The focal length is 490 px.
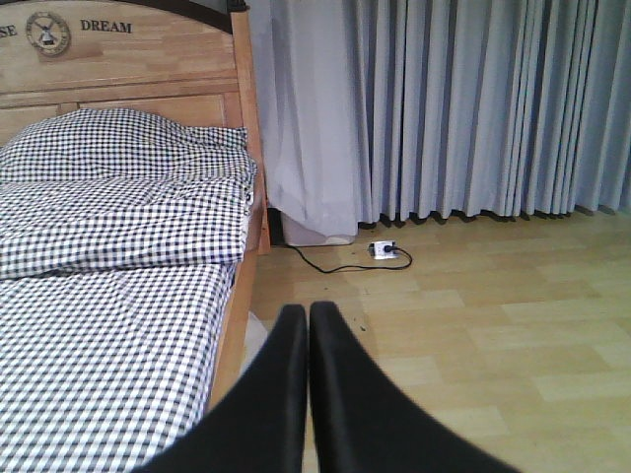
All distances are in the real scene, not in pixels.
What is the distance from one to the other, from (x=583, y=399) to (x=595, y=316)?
42.1cm

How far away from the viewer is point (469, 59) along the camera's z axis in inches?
82.59

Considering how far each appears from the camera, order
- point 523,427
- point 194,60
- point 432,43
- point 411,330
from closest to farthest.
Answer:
point 523,427
point 411,330
point 194,60
point 432,43

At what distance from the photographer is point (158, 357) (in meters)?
0.820

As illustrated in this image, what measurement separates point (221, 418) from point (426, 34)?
220.0cm

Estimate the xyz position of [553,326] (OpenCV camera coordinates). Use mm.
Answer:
(797, 355, 1589)

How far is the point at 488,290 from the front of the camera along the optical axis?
1.804 meters

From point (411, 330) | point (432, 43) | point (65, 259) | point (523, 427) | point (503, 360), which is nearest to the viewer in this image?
point (65, 259)

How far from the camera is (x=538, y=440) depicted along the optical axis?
3.909 feet

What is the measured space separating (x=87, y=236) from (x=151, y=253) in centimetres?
15.7

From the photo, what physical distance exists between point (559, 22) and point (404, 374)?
159.6cm

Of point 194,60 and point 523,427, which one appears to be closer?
point 523,427

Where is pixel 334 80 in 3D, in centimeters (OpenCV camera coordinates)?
(12.0, -55.1, 199.1)

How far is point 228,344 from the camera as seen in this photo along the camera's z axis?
1.048 metres

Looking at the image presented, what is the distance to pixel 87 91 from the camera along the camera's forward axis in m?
1.861

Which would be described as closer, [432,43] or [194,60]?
[194,60]

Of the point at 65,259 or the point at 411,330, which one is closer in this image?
the point at 65,259

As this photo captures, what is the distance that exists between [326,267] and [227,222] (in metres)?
0.897

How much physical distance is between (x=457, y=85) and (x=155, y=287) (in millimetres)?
1607

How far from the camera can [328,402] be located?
0.079 metres

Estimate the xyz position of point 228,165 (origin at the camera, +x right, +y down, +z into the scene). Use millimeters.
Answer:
(-267, -177, 1700)

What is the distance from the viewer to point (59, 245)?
43.74 inches

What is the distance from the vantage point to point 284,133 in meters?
2.044
